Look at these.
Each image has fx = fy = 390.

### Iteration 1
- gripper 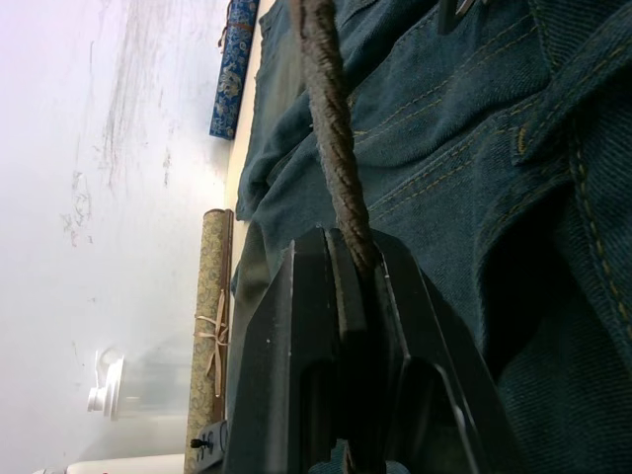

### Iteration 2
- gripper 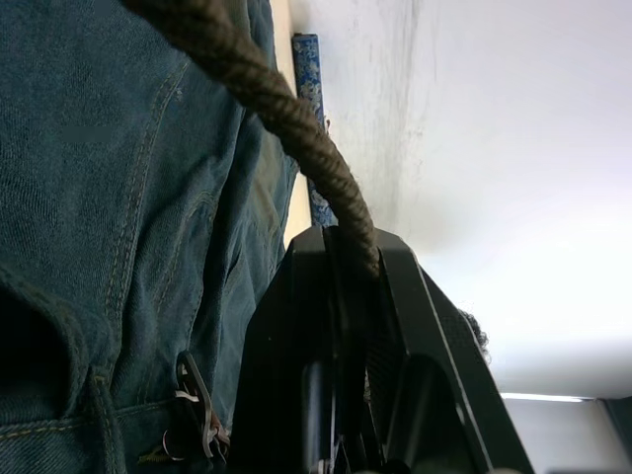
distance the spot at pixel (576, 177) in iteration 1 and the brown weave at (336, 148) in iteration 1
About 6.0 cm, straight-line.
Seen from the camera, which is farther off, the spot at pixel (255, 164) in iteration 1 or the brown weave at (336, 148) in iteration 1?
The farther one is the spot at pixel (255, 164) in iteration 1.
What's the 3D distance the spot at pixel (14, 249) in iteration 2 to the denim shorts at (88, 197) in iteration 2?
That's roughly 3.5 cm.
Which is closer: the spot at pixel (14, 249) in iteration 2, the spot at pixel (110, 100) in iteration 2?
I'd say the spot at pixel (14, 249) in iteration 2.
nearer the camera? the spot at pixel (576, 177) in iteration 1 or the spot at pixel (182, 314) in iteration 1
The spot at pixel (576, 177) in iteration 1, by the look of it.
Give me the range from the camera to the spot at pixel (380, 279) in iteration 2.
Looks like 6.8 cm.
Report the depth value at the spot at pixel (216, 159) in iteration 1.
The spot at pixel (216, 159) in iteration 1 sits about 69.6 cm away.
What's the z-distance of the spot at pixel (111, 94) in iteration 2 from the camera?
14.6 cm from the camera.
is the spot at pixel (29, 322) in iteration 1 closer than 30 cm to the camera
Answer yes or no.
no
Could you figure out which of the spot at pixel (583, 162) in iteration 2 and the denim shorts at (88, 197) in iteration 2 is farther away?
The spot at pixel (583, 162) in iteration 2, it's more distant.
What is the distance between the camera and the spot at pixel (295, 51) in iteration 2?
Roughly 60.8 cm.
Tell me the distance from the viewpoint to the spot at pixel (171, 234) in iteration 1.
About 64.9 cm from the camera.
